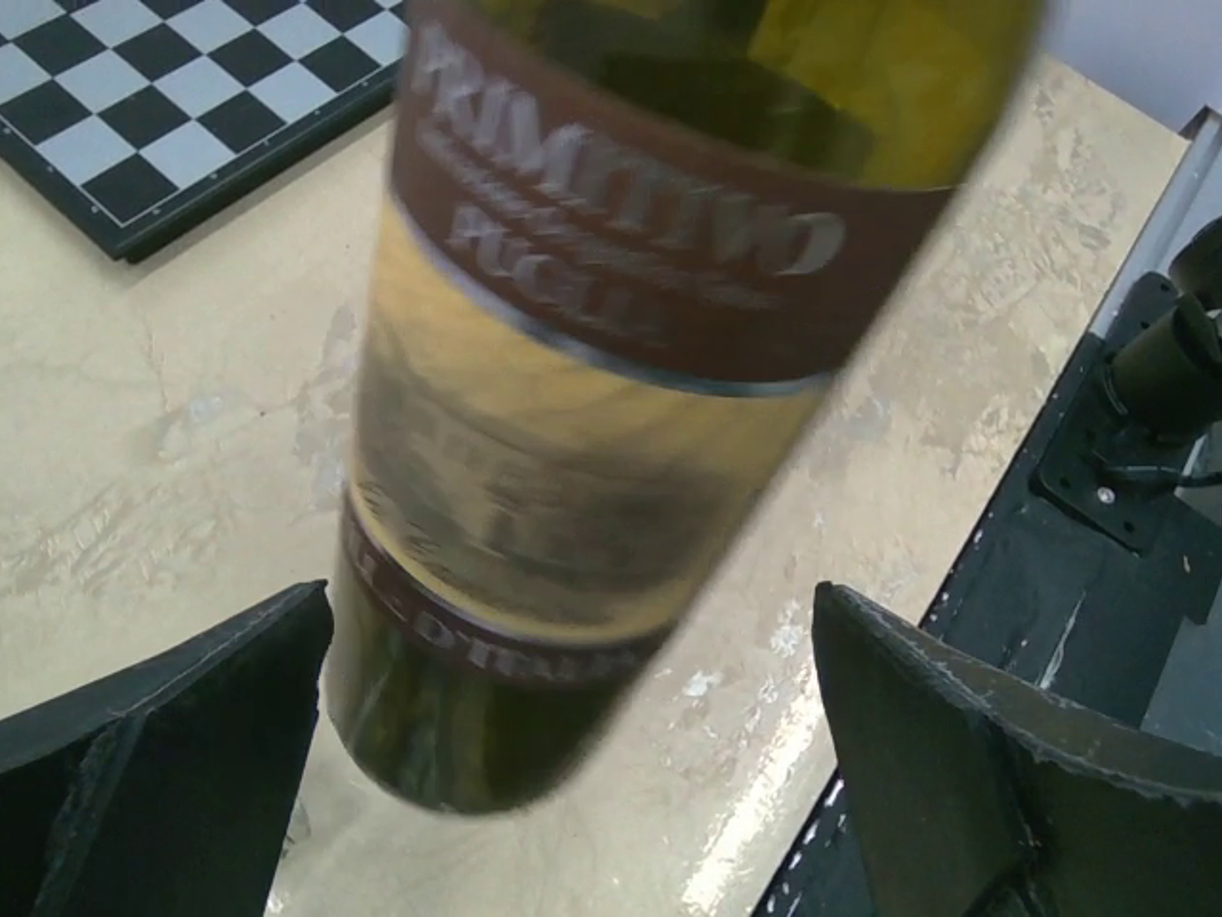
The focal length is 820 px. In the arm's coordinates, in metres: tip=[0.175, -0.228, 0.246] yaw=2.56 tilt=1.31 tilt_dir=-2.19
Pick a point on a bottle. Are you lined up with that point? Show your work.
Bottle: pixel (682, 163)
Where the gripper would land, going straight down: (569, 600)
Error right in the image ≈ 0.002 m
Error up in the image ≈ 0.017 m
Image right, in the arm's axes = (cos(yaw), sin(yaw)) = (cos(2.56), sin(2.56)) = (-0.836, 0.549)
Image up, in the arm's axes = (-sin(yaw), cos(yaw)) = (-0.549, -0.836)
Move = error right × image right + error up × image up = 0.002 × (-0.836, 0.549) + 0.017 × (-0.549, -0.836) = (-0.011, -0.013) m
Target = tip + move = (0.175, -0.228) + (-0.011, -0.013) = (0.164, -0.241) m
Distance to move = √((-0.011)² + (-0.013)²) = 0.017 m
Lined up (within 0.02 m)? 0.017 < 0.02, so yes
